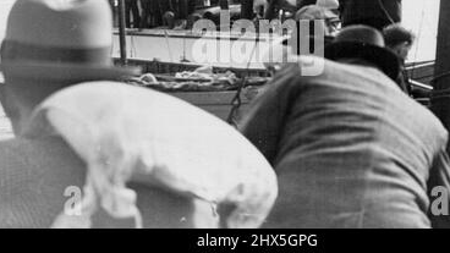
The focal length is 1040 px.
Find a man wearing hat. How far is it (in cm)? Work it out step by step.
Pixel: (351, 143)
Endpoints: (280, 70), (434, 226)
Size in the image = √((434 − 280)² + (226 − 70)²) = 219 px
Actual size ≈ 64.3 cm
Depth = focal length × actual size / size in the image = 1040 × 64.3 / 219 = 305.4 cm
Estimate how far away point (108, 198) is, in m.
2.59
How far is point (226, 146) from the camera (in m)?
2.77
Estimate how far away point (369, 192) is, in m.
2.94
